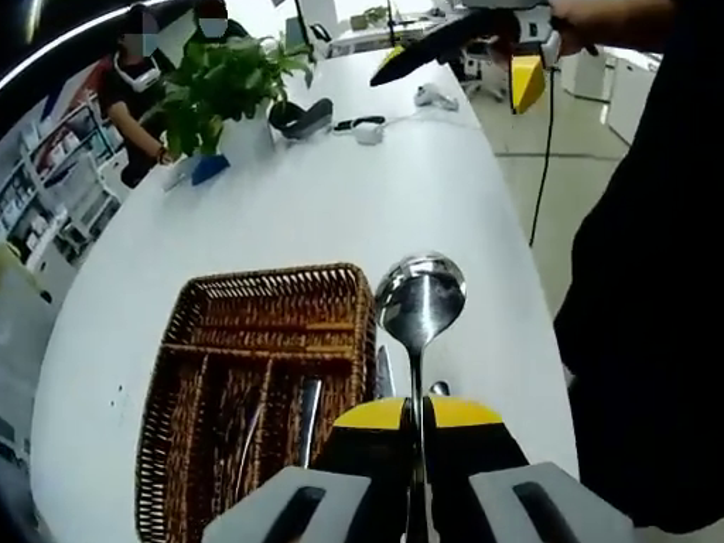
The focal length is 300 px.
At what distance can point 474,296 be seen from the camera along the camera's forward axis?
301 millimetres

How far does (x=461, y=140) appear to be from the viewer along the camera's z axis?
508mm

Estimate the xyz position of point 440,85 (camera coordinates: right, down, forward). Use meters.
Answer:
(0.217, -0.562, 0.752)

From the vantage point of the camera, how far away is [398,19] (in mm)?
1987

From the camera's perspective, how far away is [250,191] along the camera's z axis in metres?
0.55

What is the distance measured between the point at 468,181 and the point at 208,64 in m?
0.56

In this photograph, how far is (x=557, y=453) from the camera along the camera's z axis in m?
0.18

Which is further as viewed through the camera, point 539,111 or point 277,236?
point 539,111

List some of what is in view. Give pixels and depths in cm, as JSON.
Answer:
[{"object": "large shiny metal spoon", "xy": [417, 301], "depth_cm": 14.2}]

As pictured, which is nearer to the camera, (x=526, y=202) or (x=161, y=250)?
(x=161, y=250)

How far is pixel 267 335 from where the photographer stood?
32.5 cm

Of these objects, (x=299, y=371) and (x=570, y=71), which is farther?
(x=570, y=71)

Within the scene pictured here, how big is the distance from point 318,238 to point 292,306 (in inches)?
4.44

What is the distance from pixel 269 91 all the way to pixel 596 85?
344.4 cm

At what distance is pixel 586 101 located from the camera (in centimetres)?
213.6

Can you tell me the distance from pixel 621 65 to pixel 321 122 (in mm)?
2585

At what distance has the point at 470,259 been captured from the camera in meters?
0.33

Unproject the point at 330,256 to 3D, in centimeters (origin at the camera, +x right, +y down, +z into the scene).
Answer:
(-4.1, -1.9, 38.6)
